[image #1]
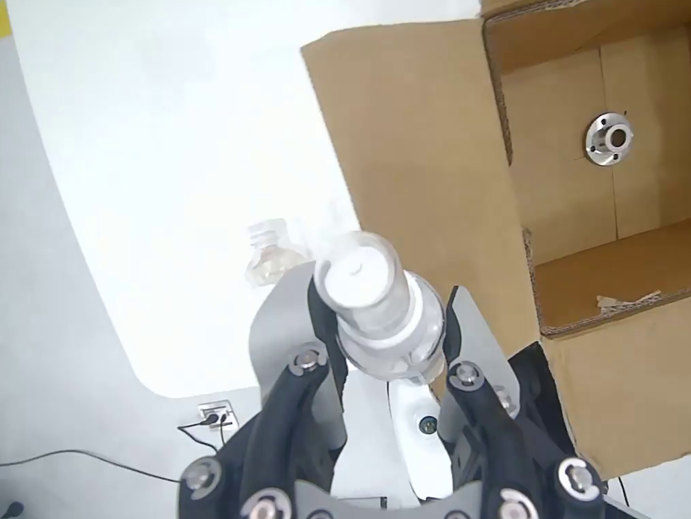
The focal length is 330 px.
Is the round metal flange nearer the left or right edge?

right

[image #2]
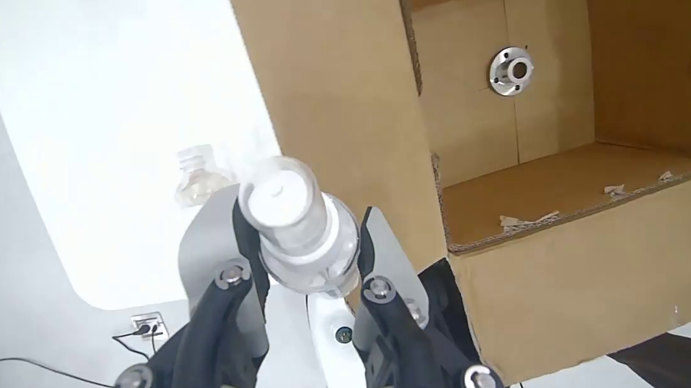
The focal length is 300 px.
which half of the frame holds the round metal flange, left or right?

right

